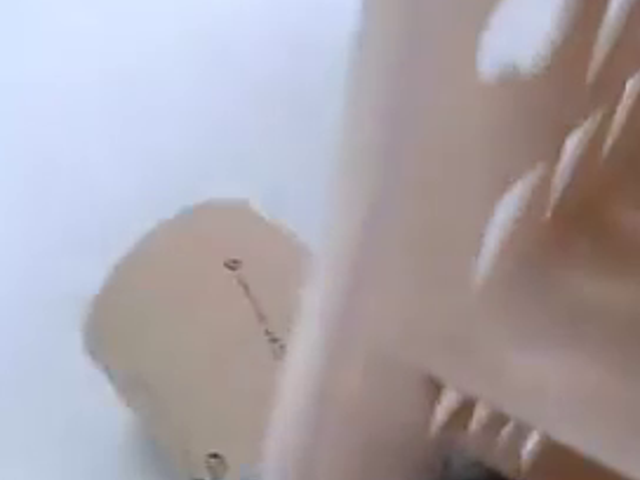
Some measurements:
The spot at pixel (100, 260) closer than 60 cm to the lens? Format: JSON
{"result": true}
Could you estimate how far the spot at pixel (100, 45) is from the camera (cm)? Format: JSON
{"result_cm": 27.0}
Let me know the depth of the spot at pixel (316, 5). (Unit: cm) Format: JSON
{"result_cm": 25.6}
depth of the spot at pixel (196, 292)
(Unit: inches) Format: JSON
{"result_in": 8.4}
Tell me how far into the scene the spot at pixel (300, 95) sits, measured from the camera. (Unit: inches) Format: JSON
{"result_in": 10.2}
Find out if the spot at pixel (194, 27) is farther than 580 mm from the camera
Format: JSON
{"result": false}
